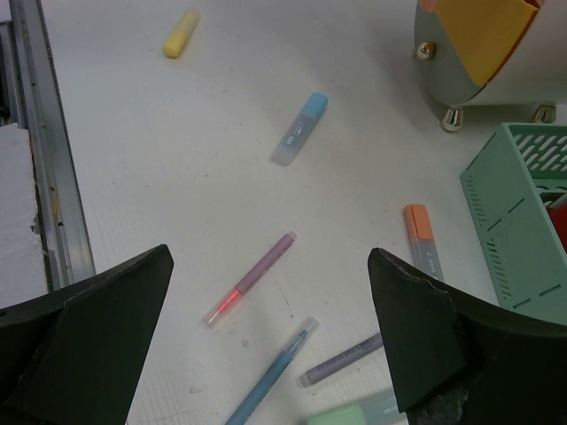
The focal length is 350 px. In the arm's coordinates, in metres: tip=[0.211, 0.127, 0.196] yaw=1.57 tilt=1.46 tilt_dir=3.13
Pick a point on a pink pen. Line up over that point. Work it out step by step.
Pink pen: at (236, 292)
Where the gripper would land: (262, 349)
Gap right in the picture ≈ -0.025 m
Gap up in the picture ≈ 0.049 m
Picture right, in the arm's axes = (cos(yaw), sin(yaw)) = (cos(1.57), sin(1.57)) = (0.001, 1.000)
Picture up, in the arm's axes = (-sin(yaw), cos(yaw)) = (-1.000, 0.001)
Move = gap right × picture right + gap up × picture up = -0.025 × (0.001, 1.000) + 0.049 × (-1.000, 0.001) = (-0.049, -0.025) m
Goal = tip + move = (0.211, 0.127) + (-0.049, -0.025) = (0.162, 0.102) m
Length of the move = √((-0.049)² + (-0.025)²) = 0.055 m
Lined up already (within 0.02 m)? 0.055 ≥ 0.02, so no
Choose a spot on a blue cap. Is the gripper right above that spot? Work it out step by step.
Blue cap: at (315, 105)
Where the gripper would land: (262, 349)
Gap right in the picture ≈ 0.056 m
Gap up in the picture ≈ 0.289 m
Picture right, in the arm's axes = (cos(yaw), sin(yaw)) = (cos(1.57), sin(1.57)) = (0.001, 1.000)
Picture up, in the arm's axes = (-sin(yaw), cos(yaw)) = (-1.000, 0.001)
Move = gap right × picture right + gap up × picture up = 0.056 × (0.001, 1.000) + 0.289 × (-1.000, 0.001) = (-0.289, 0.056) m
Goal = tip + move = (0.211, 0.127) + (-0.289, 0.056) = (-0.078, 0.183) m
Length of the move = √((-0.289)² + 0.056²) = 0.294 m
Lined up (within 0.02 m)? 0.294 ≥ 0.02, so no
